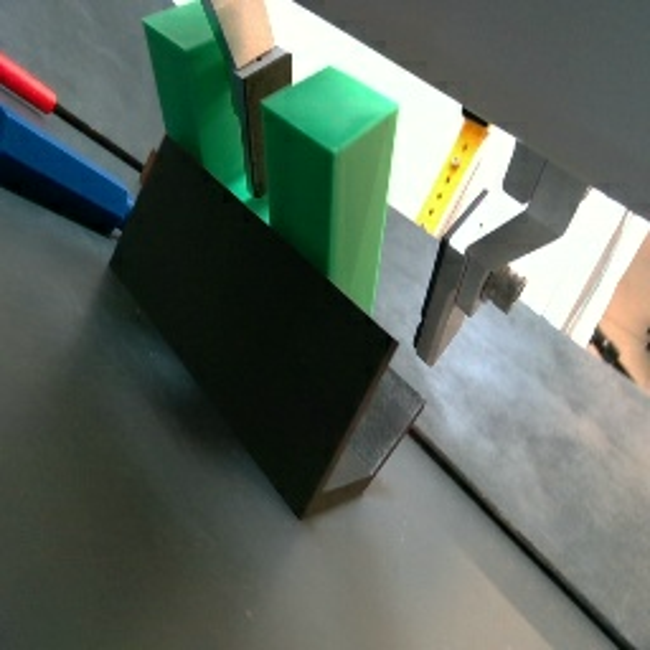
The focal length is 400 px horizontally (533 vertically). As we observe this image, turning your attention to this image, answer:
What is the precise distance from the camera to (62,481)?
72 millimetres

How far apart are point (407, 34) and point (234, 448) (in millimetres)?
96

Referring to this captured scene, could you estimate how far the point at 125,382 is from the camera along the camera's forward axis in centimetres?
11.1

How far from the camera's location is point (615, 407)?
0.36 m

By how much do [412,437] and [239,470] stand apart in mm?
247

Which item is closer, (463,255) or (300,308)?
(463,255)

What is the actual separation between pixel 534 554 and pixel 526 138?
294 mm

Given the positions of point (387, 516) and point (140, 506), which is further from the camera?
point (387, 516)

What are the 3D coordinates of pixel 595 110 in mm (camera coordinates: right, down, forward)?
(40, -24, 57)

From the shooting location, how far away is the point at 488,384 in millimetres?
365

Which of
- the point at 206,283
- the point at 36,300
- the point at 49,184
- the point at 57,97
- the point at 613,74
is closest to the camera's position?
the point at 613,74

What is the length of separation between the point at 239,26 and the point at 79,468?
11.2 centimetres

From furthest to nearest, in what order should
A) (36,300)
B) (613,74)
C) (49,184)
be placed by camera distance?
(49,184), (36,300), (613,74)

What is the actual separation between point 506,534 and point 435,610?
0.672 feet

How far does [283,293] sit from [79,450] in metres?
0.07

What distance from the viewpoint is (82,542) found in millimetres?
66

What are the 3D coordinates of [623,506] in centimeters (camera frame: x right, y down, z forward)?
(24.0, 10.5, 30.9)

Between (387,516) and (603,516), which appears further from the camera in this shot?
(603,516)

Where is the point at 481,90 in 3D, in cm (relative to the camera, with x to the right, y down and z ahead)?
(2.8, -3.0, 6.7)

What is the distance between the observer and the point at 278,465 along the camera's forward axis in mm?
123

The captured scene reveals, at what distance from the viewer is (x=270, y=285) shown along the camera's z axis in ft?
0.44

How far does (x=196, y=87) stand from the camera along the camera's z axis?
0.14 metres

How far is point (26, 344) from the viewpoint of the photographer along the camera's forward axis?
9.5 cm
